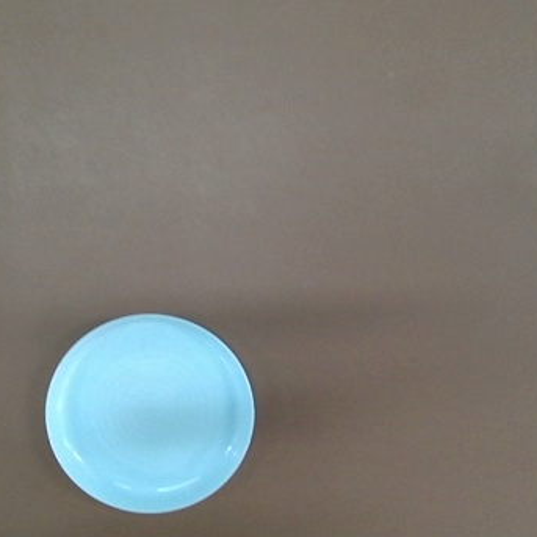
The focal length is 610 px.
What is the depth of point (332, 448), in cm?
58.0
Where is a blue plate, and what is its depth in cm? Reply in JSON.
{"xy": [149, 415], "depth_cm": 55.7}
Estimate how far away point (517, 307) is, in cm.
57.4
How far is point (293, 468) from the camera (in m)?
0.58
